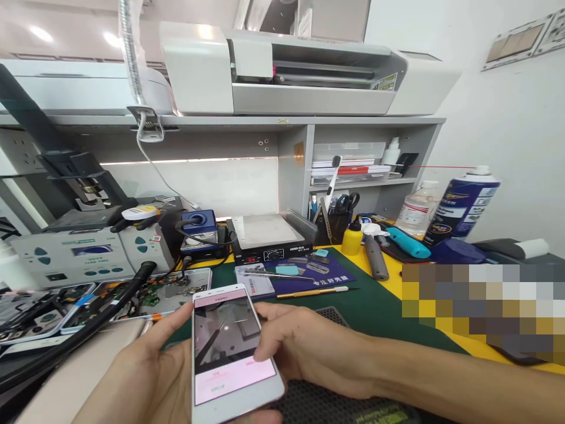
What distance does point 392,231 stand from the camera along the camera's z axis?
18.31 inches

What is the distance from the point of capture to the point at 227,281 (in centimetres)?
33.0

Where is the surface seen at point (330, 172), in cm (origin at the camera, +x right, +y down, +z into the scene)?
(10.0, -11.1, 41.1)

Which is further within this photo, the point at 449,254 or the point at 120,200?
the point at 449,254

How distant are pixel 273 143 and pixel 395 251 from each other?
1.485 feet

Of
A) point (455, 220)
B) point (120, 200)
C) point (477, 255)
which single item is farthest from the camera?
point (455, 220)

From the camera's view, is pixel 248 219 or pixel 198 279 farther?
pixel 248 219

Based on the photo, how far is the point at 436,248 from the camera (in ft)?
1.26

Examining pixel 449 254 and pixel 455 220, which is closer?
pixel 449 254

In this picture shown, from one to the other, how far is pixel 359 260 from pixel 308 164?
0.28 metres

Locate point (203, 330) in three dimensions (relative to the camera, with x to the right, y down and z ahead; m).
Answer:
(-0.081, 0.160, 0.185)

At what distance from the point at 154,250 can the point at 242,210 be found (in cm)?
31.0

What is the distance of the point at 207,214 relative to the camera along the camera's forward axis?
0.41 meters

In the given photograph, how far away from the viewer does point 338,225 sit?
435 millimetres

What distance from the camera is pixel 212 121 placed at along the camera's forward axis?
30.9 centimetres

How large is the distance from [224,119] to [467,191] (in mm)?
468

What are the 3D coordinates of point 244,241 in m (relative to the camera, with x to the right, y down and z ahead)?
(-0.076, 0.078, 0.369)

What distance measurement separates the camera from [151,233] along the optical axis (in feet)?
0.93

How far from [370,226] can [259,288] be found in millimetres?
323

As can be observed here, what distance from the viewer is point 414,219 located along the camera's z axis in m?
0.49

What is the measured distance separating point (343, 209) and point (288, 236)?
0.13m

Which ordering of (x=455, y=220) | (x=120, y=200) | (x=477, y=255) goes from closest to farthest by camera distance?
(x=120, y=200), (x=477, y=255), (x=455, y=220)

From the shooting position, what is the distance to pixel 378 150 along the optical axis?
0.44m
